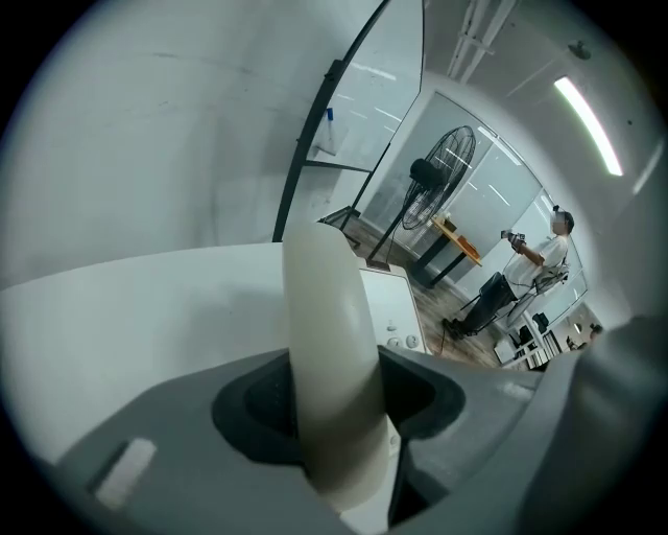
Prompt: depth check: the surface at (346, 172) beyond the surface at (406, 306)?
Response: Yes

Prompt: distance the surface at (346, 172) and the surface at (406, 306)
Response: About 1.68 metres

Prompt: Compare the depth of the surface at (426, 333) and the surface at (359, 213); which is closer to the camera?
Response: The surface at (426, 333)

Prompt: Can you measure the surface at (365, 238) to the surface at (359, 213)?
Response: About 0.64 metres

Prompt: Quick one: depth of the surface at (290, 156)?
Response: About 0.73 metres

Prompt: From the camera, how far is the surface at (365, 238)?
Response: About 2.10 metres

